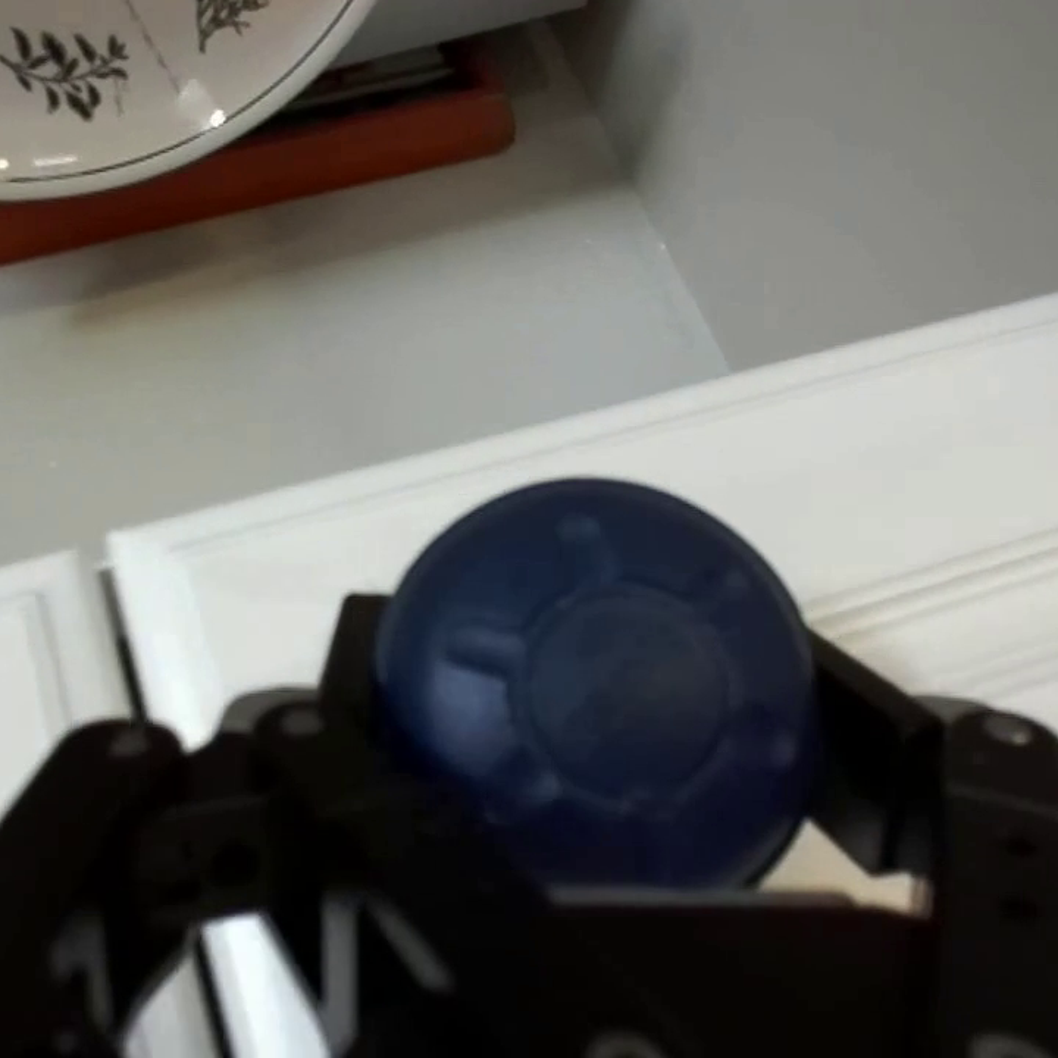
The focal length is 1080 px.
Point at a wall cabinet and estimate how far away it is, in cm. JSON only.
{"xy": [1011, 398], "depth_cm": 24.8}
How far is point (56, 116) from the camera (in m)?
0.535
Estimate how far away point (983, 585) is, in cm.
22.7
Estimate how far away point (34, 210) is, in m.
0.641
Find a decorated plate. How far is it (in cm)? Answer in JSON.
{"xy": [55, 131], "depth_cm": 53.9}
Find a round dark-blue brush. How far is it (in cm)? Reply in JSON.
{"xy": [587, 567], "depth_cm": 13.3}
